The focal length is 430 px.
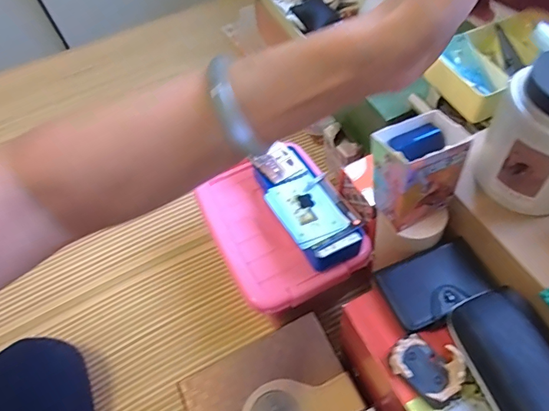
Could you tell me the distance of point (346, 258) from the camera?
584 mm

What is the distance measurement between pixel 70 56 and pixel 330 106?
1.099 m

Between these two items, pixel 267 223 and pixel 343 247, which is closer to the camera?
pixel 343 247

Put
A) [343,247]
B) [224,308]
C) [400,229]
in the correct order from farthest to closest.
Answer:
[224,308], [343,247], [400,229]

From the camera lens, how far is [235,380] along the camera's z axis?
55.8cm

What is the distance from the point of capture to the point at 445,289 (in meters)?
0.433

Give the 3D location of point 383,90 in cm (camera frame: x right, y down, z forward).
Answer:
(6.4, -6.8, 24.8)

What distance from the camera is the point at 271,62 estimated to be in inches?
9.39

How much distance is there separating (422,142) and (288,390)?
34.2 cm

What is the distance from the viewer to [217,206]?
678 mm

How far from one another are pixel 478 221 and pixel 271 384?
0.318 m

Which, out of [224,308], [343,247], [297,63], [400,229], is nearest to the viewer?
[297,63]

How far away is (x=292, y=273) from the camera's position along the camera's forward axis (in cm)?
58.9

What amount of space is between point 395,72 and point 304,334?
418mm

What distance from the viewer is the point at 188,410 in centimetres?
54.8

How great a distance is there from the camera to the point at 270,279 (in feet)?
1.945

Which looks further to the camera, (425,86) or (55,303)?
(55,303)

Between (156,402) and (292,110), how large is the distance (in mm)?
594

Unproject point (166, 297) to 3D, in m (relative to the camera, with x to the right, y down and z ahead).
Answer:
(-0.188, 0.160, 0.779)

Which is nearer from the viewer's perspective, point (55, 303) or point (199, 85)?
point (199, 85)

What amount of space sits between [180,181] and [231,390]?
36.3 centimetres

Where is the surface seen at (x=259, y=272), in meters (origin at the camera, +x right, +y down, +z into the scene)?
(-0.020, 0.092, 0.601)

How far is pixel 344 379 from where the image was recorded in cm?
53.6
